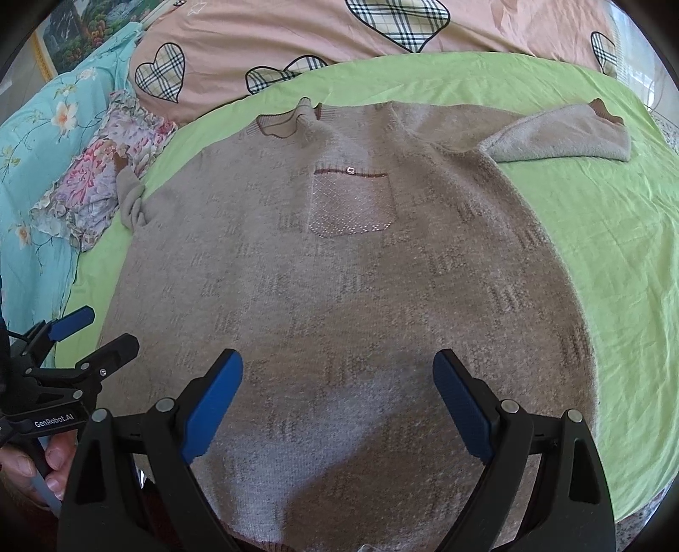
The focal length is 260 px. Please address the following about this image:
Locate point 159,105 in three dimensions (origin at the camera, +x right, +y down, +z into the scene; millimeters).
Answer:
(-505, -495, 485)

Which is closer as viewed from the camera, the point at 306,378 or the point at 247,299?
the point at 306,378

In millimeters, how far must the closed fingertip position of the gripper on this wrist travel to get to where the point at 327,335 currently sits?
36

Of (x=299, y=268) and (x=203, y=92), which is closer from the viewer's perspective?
(x=299, y=268)

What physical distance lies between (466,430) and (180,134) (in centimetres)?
78.8

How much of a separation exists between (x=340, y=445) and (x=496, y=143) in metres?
0.285

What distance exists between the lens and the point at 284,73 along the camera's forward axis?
450 mm

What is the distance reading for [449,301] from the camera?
5.78 inches

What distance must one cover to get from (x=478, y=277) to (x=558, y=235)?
0.279 ft

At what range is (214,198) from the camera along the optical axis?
302mm

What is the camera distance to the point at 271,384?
15.2 cm

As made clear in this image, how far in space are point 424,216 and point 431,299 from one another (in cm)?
7.3

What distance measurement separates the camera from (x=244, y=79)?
459mm

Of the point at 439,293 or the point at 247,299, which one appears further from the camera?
the point at 247,299

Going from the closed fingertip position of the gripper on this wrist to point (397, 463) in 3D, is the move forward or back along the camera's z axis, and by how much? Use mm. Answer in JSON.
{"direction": "back", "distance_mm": 22}

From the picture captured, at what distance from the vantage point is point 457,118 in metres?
0.258

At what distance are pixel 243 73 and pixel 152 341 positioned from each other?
1.949 feet

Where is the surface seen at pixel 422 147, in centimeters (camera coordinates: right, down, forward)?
(9.1, -14.0, 24.1)

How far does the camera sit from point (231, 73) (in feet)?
1.431

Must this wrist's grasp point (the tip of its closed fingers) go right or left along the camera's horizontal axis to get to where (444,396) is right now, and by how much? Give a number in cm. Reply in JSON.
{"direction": "right", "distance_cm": 4.4}

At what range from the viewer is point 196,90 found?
0.464 meters

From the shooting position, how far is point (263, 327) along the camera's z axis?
7.10 inches

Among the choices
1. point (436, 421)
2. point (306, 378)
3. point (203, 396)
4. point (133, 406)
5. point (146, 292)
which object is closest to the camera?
point (203, 396)

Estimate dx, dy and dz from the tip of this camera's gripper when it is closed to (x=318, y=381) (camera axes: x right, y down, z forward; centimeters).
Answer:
(-1.2, 2.4, 1.6)

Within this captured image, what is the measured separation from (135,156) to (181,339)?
0.633 metres

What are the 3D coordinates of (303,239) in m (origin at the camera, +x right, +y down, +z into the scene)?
(-0.028, -0.034, 0.220)

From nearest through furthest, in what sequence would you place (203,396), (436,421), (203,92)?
(203,396) < (436,421) < (203,92)
